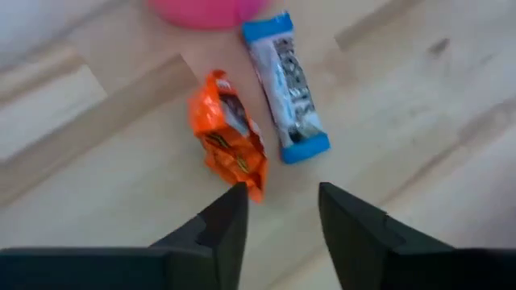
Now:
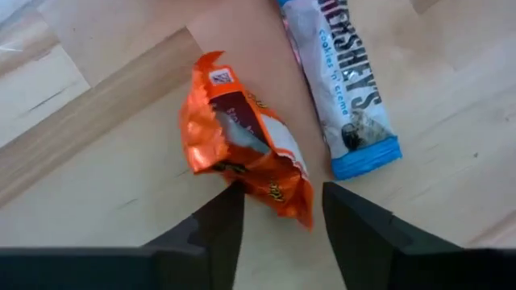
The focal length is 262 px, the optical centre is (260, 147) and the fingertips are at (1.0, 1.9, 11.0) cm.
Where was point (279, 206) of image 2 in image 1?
[243, 176]
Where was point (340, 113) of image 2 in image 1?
[288, 117]
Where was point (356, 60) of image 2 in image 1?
[298, 82]
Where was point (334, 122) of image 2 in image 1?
[284, 123]
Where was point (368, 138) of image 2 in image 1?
[306, 135]
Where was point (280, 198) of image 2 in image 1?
[247, 170]
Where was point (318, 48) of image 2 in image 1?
[272, 73]
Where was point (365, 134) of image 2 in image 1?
[304, 131]
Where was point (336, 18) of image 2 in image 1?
[285, 54]
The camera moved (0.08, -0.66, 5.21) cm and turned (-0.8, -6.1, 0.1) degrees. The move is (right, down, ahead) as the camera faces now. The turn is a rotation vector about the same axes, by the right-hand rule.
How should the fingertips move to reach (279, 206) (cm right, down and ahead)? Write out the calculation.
Match in image 1: (243, 176)
Lens distortion: small
Corrected for the turn = (243, 176) rotated by (0.8, 6.1, -0.1) degrees = (271, 172)
Parallax in y = 172 - 206 = -34 px
Pixels from centre = 172 - 147 = 25 px
Depth = (focal length * move down - pixels from centre * move ahead) / parallax = (262 * (-0.66) - 25 * 5.21) / (-34) = (-172.92 - 130.25) / (-34) = -303.17 / (-34) = 8.9 cm
Right of the camera = (x - centre x) * depth / focal length = (279 - 260) * 8.9 / 262 = 0.6 cm
Down from the camera = (y - centre y) * depth / focal length = (206 - 147) * 8.9 / 262 = 2.0 cm
From the fingertips = (right, down, depth) - fingertips = (0.6, 2.0, 8.9) - (1.0, 1.9, 11.0) = (-0.4, 0.1, -2.1) cm
Between the fingers? yes
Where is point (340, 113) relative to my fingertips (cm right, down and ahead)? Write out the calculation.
Match in image 1: (288, 117)
Lens distortion: small
Corrected for the turn = (288, 117) rotated by (0.8, 6.1, -0.1) degrees = (317, 113)
Parallax in x = 317 - 340 = -23 px
Pixels from centre = 317 - 260 = 57 px
Depth = (focal length * move right - pixels from centre * move ahead) / parallax = (262 * 0.08 - 57 * 5.21) / (-23) = (20.96 - 296.97) / (-23) = -276.01 / (-23) = 12.0 cm
Right of the camera = (x - centre x) * depth / focal length = (340 - 260) * 12.0 / 262 = 3.7 cm
Down from the camera = (y - centre y) * depth / focal length = (113 - 147) * 12.0 / 262 = -1.6 cm
From the fingertips = (right, down, depth) - fingertips = (3.7, -1.6, 12.0) - (1.0, 1.9, 11.0) = (2.7, -3.5, 1.0) cm
Between the fingers? no
